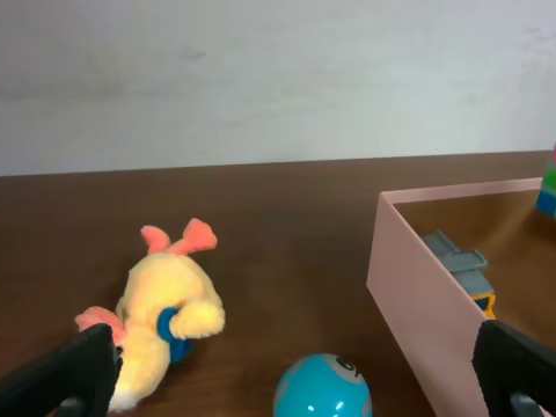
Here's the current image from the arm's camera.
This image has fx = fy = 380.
Q1. Point to any box wall, then give the depth in millimeters.
A1. (421, 302), 258 mm

Q2. Tell me whether the spot at (297, 204) is closer to the camera than the ball located at (322, 388). Write 1 for yes and 0 for no.
A2. 0

Q3. which one is more distant the spot at (419, 92) or the spot at (299, 367)
Reply in plain English.
A3. Of the two, the spot at (419, 92) and the spot at (299, 367), the farther is the spot at (419, 92).

Q4. What distance separates the spot at (202, 24) from the camera in millimeters? A rough figure will do. Reply in plain English.
A4. The estimated depth of the spot at (202, 24) from the camera is 531 mm.

